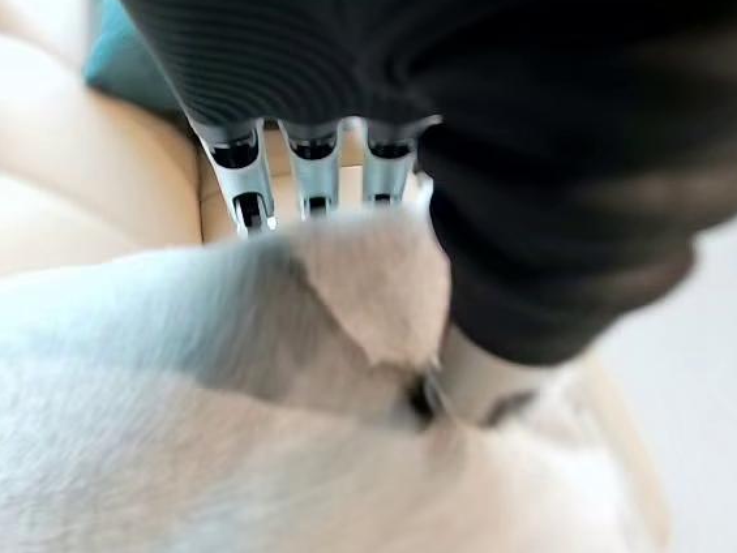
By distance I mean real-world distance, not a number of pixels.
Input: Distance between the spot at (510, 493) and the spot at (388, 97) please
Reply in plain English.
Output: The spot at (388, 97) lies at a distance from the spot at (510, 493) of about 11.0 centimetres.
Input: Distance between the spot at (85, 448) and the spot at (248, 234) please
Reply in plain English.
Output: The spot at (248, 234) lies at a distance from the spot at (85, 448) of about 7.6 centimetres.
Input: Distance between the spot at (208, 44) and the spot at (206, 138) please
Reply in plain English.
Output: The spot at (206, 138) lies at a distance from the spot at (208, 44) of about 4.5 centimetres.
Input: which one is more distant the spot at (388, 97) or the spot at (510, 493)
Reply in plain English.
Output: Checking the spot at (388, 97) against the spot at (510, 493), the farther from the camera turns out to be the spot at (510, 493).
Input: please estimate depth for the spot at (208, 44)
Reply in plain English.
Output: The camera sees the spot at (208, 44) at a depth of 7.0 centimetres.
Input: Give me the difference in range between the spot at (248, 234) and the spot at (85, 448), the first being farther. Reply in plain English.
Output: The spot at (248, 234) sits deeper in the scene than the spot at (85, 448), by 3.0 centimetres.
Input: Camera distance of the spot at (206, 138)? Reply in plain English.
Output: The distance between the lens and the spot at (206, 138) is 11.2 centimetres.
